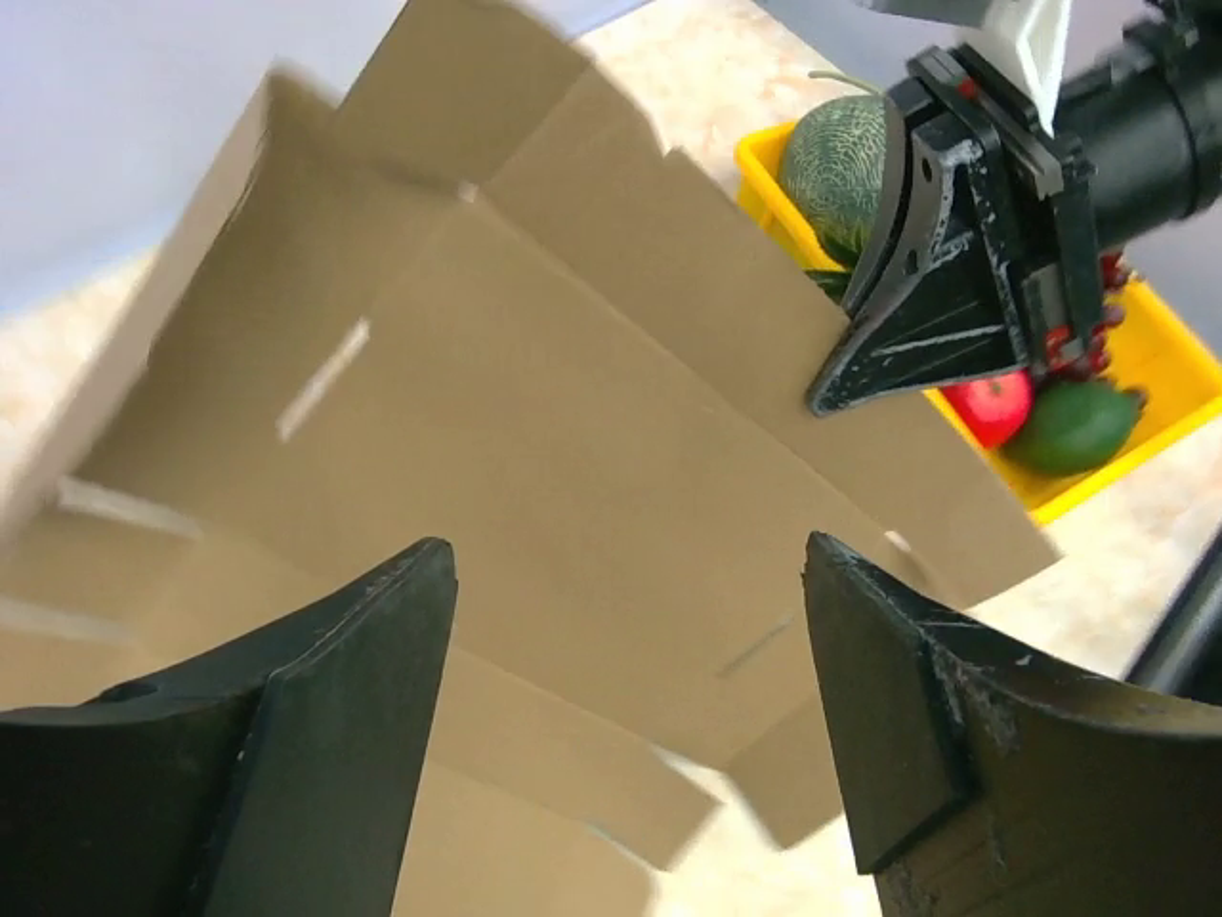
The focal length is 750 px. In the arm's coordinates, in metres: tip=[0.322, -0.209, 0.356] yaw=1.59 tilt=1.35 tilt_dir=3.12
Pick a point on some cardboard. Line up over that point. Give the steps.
Cardboard: pixel (443, 306)
Spot straight below the gripper: (548, 736)
Error right in the image ~ -0.054 m
Error up in the image ~ 0.116 m
Image right, in the arm's axes = (cos(yaw), sin(yaw)) = (cos(1.59), sin(1.59)) = (-0.019, 1.000)
Image up, in the arm's axes = (-sin(yaw), cos(yaw)) = (-1.000, -0.019)
Move = error right * image right + error up * image up = -0.054 * (-0.019, 1.000) + 0.116 * (-1.000, -0.019) = (-0.115, -0.056) m
Target = tip + move = (0.322, -0.209) + (-0.115, -0.056) = (0.207, -0.265) m
Length of the move = sqrt((-0.115)**2 + (-0.056)**2) = 0.128 m
Lined up before the move (within 0.02 m)? 0.128 >= 0.02, so no
